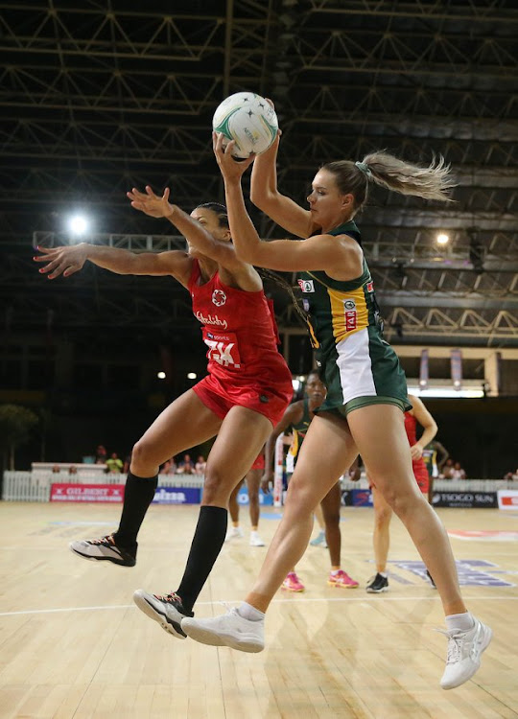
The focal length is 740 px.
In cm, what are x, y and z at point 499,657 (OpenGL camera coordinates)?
(135, -167, -416)

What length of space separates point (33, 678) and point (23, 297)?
25.4 m

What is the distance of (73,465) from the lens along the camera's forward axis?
2177 centimetres

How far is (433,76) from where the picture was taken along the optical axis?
701 inches

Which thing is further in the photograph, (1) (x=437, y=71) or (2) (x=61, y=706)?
(1) (x=437, y=71)

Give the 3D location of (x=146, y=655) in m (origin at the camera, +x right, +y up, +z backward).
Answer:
(-0.62, -1.63, -4.09)

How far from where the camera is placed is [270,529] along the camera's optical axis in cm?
1306

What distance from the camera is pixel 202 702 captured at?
10.7 feet

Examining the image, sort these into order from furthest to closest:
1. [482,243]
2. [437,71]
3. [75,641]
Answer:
[482,243], [437,71], [75,641]

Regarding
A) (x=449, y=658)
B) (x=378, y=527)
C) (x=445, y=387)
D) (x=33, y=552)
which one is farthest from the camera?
(x=445, y=387)

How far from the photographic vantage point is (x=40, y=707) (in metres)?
3.11

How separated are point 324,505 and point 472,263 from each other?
16511 millimetres

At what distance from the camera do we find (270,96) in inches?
711

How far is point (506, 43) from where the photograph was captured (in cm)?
1716

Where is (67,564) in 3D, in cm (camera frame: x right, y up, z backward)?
(-204, -218, -790)

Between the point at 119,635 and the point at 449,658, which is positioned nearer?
the point at 449,658

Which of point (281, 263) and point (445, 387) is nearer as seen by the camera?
point (281, 263)

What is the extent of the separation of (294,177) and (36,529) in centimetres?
1316

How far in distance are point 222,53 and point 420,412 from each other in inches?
519

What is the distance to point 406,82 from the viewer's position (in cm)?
1827

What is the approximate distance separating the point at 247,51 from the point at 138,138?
5348 mm

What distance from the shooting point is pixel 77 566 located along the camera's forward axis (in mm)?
7734

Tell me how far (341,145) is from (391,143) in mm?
1403
